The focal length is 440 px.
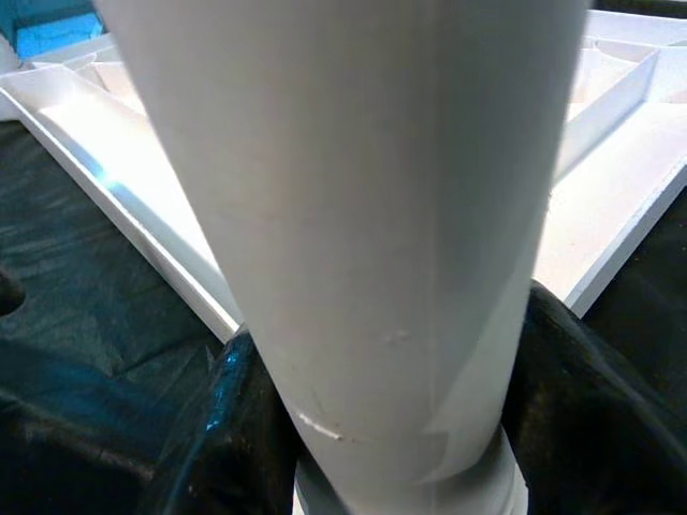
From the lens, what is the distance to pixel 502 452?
68 mm

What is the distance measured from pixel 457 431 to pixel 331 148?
41mm

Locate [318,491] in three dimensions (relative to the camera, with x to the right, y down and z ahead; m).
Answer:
(-0.004, 0.039, 0.070)

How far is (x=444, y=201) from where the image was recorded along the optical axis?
50 mm

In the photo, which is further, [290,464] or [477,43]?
[290,464]

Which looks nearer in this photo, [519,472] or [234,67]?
[234,67]

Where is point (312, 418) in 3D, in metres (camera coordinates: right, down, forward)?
(-0.004, 0.023, 0.060)

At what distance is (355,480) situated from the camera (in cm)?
6.3

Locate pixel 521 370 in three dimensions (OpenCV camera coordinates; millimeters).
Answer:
(25, 17, 62)

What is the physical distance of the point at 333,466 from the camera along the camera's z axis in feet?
0.207

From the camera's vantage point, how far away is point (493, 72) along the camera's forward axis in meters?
0.042

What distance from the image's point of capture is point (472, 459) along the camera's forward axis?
63 mm

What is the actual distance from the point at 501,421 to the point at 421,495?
0.053 ft

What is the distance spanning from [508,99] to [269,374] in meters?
0.047

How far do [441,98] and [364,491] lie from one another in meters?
0.056

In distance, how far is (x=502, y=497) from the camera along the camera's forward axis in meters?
0.073

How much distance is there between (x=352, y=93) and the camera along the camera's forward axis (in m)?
0.042

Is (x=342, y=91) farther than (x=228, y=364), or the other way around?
(x=228, y=364)

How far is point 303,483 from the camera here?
0.235 ft

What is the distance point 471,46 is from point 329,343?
0.114ft
